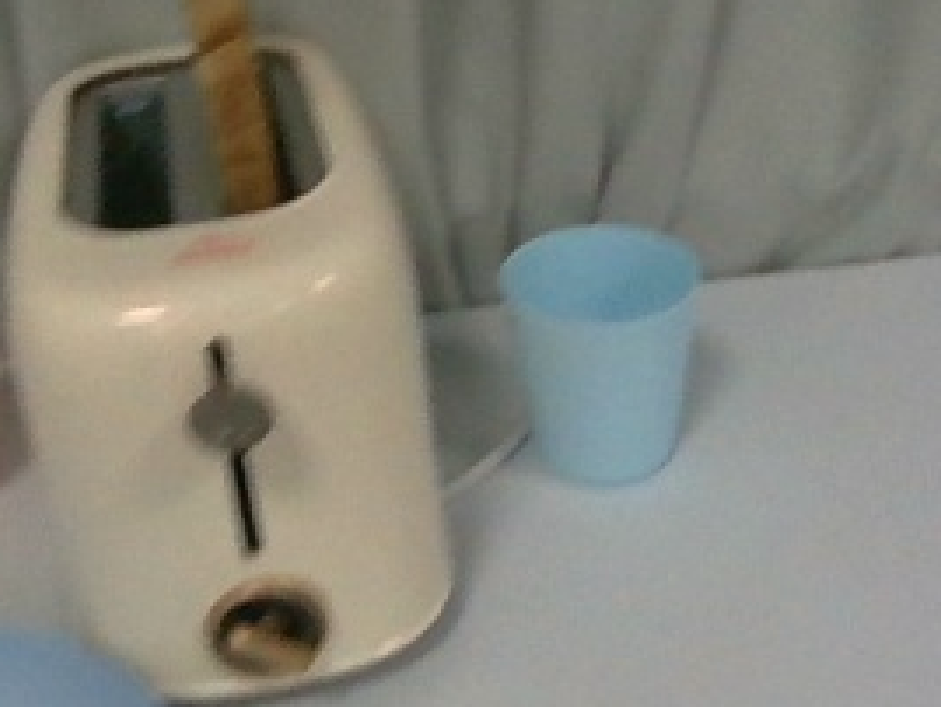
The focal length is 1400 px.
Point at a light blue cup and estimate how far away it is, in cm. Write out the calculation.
Location: (617, 411)
Opposite edges: (599, 225), (599, 481)
Apparent span = 481 - 225 = 256 px
Real span ≈ 10.3 cm
Distance = focal length × real span / apparent span = 1400 × 10.3 / 256 = 56.3 cm
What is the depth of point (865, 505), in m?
0.529
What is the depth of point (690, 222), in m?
0.643
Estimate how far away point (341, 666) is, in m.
0.458
